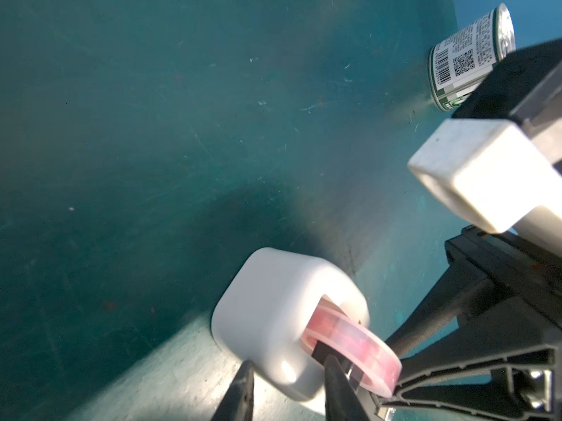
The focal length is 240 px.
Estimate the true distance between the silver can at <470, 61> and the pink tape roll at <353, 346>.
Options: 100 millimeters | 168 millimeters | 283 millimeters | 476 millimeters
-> 283 millimeters
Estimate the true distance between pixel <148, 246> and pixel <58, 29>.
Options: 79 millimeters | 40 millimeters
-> 79 millimeters
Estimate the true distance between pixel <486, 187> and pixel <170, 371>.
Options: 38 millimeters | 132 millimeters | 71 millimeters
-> 132 millimeters
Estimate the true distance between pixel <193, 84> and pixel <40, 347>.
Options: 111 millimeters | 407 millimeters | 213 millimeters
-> 111 millimeters
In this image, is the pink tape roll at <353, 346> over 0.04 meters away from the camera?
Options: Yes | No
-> Yes
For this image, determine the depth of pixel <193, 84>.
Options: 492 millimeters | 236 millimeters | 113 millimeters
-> 113 millimeters
